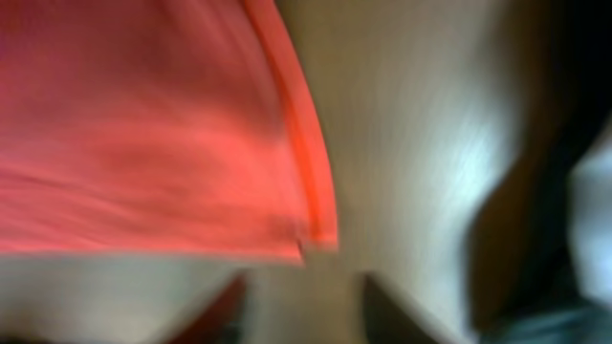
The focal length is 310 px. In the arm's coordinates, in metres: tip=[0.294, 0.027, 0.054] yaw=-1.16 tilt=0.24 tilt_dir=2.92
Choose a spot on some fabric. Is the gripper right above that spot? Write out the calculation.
Fabric: at (164, 157)
Where the gripper would land: (322, 171)
Gap right in the picture ≈ -0.074 m
Gap up in the picture ≈ 0.004 m
Picture right, in the arm's axes = (cos(yaw), sin(yaw)) = (cos(-1.16), sin(-1.16)) = (0.399, -0.917)
Picture up, in the arm's axes = (-sin(yaw), cos(yaw)) = (0.917, 0.399)
Move = gap right × picture right + gap up × picture up = -0.074 × (0.399, -0.917) + 0.004 × (0.917, 0.399) = (-0.026, 0.069) m
Goal = tip + move = (0.294, 0.027) + (-0.026, 0.069) = (0.268, 0.096) m
Length of the move = √((-0.026)² + 0.069²) = 0.074 m
Lined up (within 0.02 m)? 0.074 ≥ 0.02, so no
